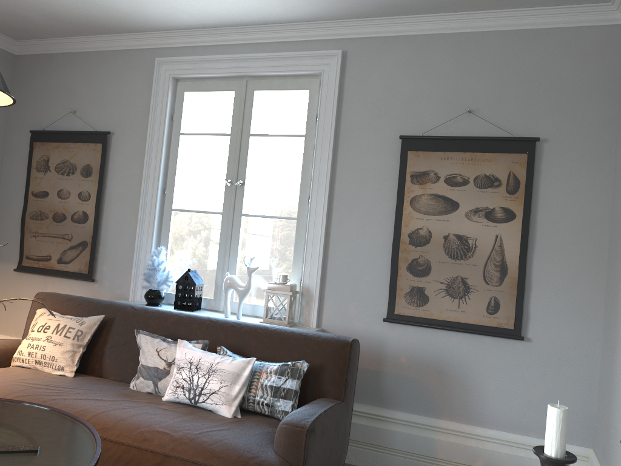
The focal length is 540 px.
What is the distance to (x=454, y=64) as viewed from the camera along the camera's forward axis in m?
3.24

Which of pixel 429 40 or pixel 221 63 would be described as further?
pixel 221 63

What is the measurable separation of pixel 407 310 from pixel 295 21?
1987 millimetres

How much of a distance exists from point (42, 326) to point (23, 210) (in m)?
1.52

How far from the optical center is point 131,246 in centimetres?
395

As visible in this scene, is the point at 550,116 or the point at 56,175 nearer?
the point at 550,116

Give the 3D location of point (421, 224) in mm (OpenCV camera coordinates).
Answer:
(659, -28, 3203)

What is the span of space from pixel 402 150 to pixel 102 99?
2.39 metres

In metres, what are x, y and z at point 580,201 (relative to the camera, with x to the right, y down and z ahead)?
(1.48, -0.16, 2.96)

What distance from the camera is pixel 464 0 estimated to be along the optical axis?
9.94 ft

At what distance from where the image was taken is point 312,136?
357cm

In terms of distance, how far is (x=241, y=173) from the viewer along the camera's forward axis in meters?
3.73

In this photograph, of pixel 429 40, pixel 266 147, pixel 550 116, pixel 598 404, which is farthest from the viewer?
pixel 266 147

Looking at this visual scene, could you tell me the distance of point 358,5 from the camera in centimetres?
320

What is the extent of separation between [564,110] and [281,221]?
1828 millimetres

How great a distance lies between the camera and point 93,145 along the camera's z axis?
4.08 metres

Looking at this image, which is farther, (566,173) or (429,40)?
(429,40)

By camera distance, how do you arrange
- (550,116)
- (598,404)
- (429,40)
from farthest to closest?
(429,40) > (550,116) > (598,404)

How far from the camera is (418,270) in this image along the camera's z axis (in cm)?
319

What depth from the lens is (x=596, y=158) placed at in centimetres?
294

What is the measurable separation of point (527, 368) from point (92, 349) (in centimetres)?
251

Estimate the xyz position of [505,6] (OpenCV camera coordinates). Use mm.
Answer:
(1108, -1264, 3056)

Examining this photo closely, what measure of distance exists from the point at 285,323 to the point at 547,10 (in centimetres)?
236
